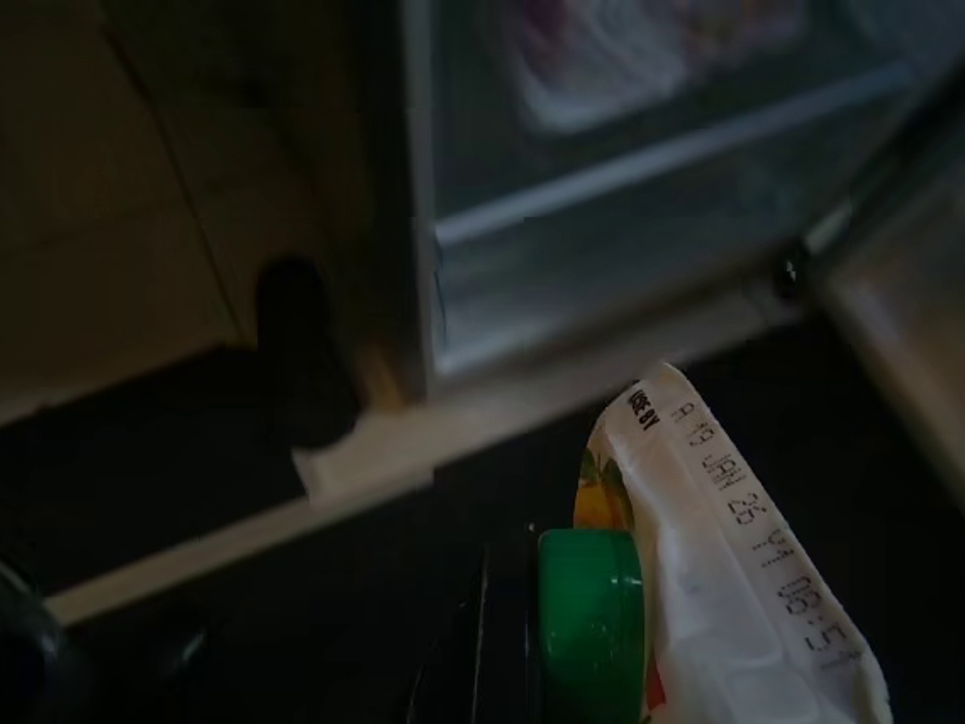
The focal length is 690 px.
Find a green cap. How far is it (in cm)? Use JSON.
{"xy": [589, 568], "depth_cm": 8.7}
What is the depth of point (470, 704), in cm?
7.0
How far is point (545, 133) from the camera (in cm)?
50.2
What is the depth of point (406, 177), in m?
0.374
